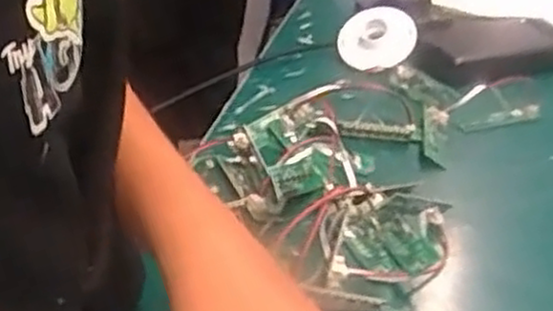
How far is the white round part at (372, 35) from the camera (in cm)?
68.4
